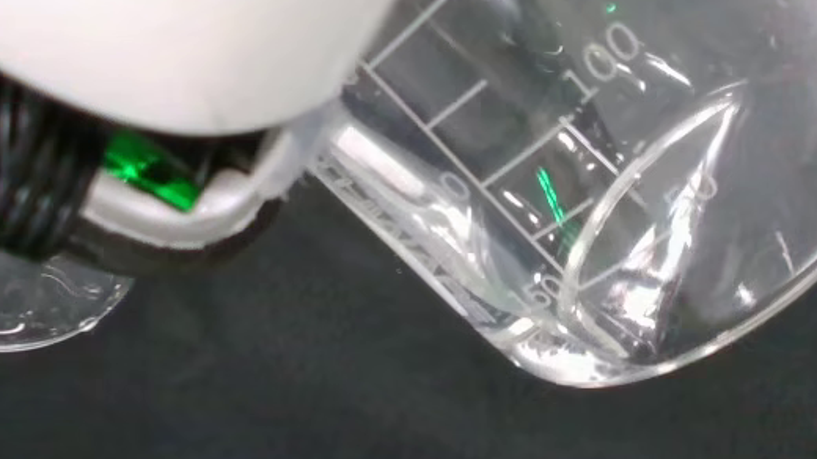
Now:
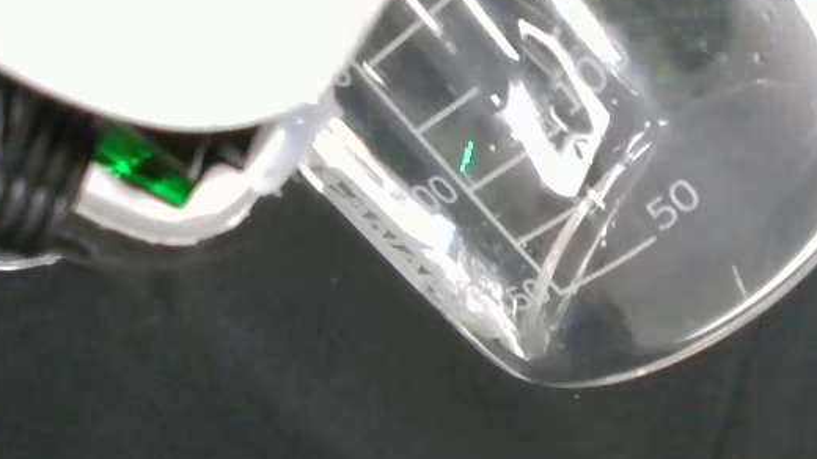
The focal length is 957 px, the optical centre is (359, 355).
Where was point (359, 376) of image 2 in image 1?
[451, 367]
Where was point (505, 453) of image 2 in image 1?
[655, 414]
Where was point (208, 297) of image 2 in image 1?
[261, 324]
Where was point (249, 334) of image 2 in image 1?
[314, 351]
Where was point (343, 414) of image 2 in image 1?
[442, 411]
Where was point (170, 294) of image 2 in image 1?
[219, 330]
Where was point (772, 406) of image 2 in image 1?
out of view
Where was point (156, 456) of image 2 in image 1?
out of view
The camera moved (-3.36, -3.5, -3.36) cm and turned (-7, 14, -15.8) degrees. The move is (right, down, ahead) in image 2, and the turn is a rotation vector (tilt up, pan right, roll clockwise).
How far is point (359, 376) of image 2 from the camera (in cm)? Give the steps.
Same point in image 1: (451, 367)
Lens distortion: small
With the camera's turn undone = (451, 367) rotated by (7, -14, 15.8) degrees = (228, 243)
Shift in y = 243 - 376 = -133 px
Pixels from centre = 243 - 355 = -112 px
Depth = (focal length · move down - pixels from centre · move ahead) / shift = (957 · (-3.5) - (-112) · (-3.36)) / (-133) = (-3349.5 - 376.32) / (-133) = -3725.82 / (-133) = 28.0 cm
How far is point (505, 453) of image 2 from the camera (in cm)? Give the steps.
Same point in image 1: (655, 414)
Lens distortion: small
With the camera's turn undone = (655, 414) rotated by (7, -14, 15.8) degrees = (404, 341)
Shift in y = 341 - 453 = -112 px
Pixels from centre = 341 - 355 = -14 px
Depth = (focal length · move down - pixels from centre · move ahead) / shift = (957 · (-3.5) - (-14) · (-3.36)) / (-112) = (-3349.5 - 47.04) / (-112) = -3396.54 / (-112) = 30.3 cm
